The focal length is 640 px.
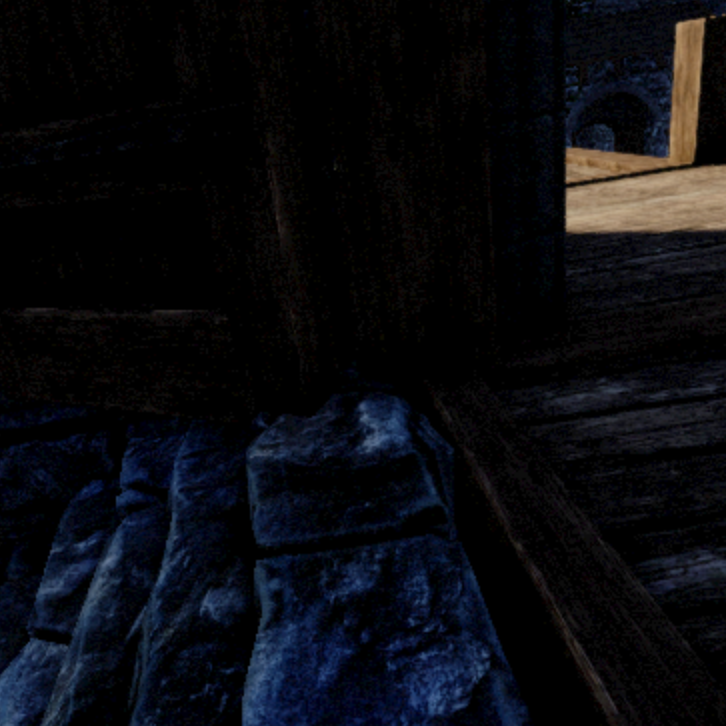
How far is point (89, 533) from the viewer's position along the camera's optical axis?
2.23 meters

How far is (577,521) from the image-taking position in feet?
4.26

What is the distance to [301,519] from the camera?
141 cm

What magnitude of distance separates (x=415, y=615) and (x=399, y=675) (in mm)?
125

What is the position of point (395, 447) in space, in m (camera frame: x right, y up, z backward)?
(0.07, -0.21, -1.62)

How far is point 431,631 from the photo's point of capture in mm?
1128

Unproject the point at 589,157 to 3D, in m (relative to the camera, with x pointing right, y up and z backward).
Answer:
(2.18, 2.04, -6.63)

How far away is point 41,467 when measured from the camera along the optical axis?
245 cm

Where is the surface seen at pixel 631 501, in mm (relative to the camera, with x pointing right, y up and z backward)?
(540, -285, -1396)

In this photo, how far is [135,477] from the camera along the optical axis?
2178 millimetres

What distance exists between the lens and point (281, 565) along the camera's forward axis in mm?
1292

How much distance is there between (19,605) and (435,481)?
66.3 inches

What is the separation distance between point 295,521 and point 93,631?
708 millimetres

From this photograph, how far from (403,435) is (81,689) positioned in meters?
1.00

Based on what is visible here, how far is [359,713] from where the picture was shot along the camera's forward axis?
1.00 metres

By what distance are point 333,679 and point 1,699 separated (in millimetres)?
1212

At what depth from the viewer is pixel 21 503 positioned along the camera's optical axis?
97.6 inches
